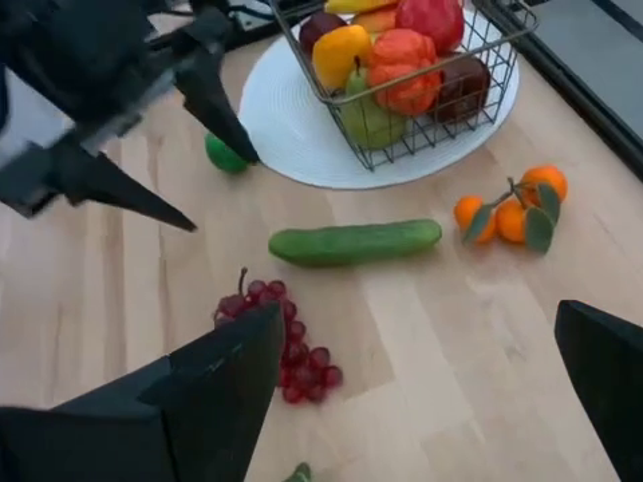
**If this photo were mirrored left-to-right, would the cucumber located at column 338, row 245 appear on the left or right of the red apple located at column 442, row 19?
1: right 2: left**
1

**In a mirror-image copy of the picture, is the cucumber farther left than the red apple?
1: no 2: yes**
1

